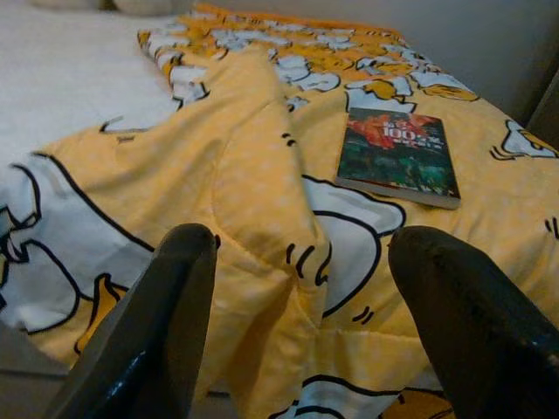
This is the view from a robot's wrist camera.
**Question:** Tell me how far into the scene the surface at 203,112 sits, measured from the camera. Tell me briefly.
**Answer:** Looking through the camera, the surface at 203,112 is about 41.5 cm away.

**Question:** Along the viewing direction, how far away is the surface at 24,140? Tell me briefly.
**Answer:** Measured from the camera, the surface at 24,140 is 45.0 cm away.

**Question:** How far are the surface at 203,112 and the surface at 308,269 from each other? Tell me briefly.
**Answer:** A string stretched from the surface at 203,112 to the surface at 308,269 would measure 23.2 cm.

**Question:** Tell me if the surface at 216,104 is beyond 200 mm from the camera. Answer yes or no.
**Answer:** yes

